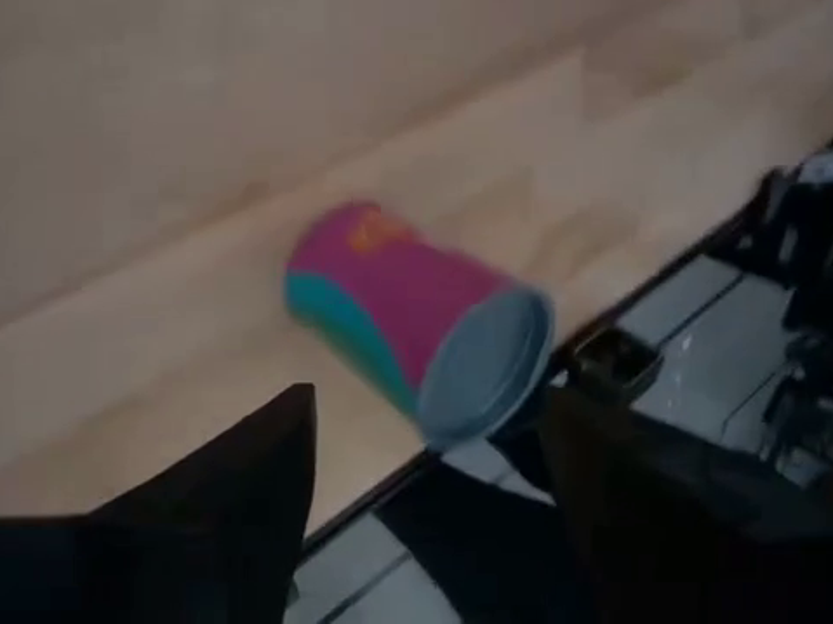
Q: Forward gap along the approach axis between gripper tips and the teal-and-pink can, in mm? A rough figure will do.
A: roughly 64 mm
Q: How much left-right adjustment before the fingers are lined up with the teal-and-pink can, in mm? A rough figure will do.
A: right by 7 mm
